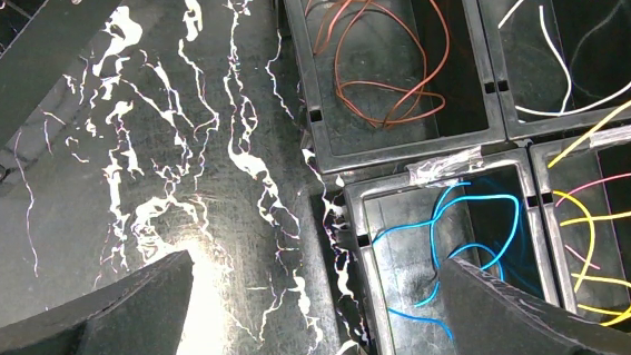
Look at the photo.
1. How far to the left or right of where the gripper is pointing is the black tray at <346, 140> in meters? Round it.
0.02 m to the right.
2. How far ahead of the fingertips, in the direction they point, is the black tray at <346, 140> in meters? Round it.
About 0.17 m.
